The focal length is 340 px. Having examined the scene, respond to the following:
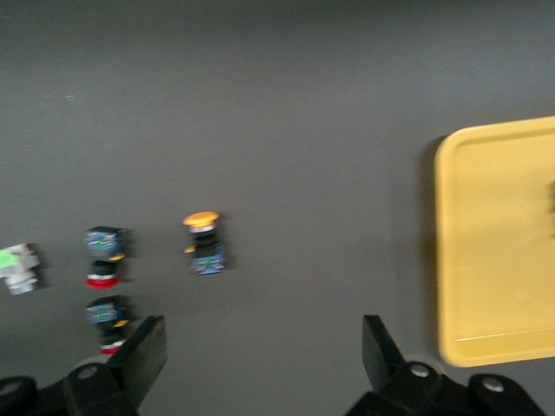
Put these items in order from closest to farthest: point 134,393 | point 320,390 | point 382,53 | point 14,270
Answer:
1. point 134,393
2. point 382,53
3. point 14,270
4. point 320,390

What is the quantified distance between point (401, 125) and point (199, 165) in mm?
265

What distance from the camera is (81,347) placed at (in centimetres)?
49.3

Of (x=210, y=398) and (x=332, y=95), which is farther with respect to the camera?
(x=210, y=398)

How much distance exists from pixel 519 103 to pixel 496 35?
8.8 cm

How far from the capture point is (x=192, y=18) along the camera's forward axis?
1.308 ft

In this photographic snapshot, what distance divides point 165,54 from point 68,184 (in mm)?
213

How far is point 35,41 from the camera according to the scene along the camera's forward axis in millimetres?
404

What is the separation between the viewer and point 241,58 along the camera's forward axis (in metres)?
0.41

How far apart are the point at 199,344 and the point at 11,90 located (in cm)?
41.8

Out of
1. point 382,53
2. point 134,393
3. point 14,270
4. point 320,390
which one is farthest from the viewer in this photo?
point 320,390

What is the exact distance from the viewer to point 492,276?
468 millimetres

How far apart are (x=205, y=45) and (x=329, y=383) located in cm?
50.4

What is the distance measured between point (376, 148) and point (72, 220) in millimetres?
418

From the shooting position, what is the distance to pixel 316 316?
484 mm

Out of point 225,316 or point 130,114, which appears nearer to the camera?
point 130,114

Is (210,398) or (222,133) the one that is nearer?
(222,133)

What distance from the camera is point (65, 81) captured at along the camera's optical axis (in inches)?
16.30

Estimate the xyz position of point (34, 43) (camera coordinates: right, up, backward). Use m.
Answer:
(-0.299, 0.201, -0.404)

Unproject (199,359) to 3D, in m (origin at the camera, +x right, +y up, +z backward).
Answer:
(-0.121, -0.224, -0.498)

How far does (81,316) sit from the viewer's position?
48.3cm

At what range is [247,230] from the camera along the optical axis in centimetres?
45.7

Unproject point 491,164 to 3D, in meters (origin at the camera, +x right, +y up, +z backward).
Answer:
(0.275, 0.059, -0.434)
